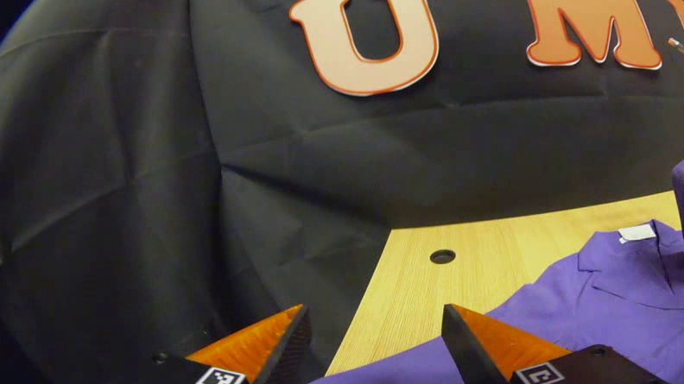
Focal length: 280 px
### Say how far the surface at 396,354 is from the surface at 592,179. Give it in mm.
626

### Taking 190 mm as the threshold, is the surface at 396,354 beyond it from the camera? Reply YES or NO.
YES

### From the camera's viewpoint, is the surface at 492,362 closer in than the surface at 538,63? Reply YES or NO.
YES

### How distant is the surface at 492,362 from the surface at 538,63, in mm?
579

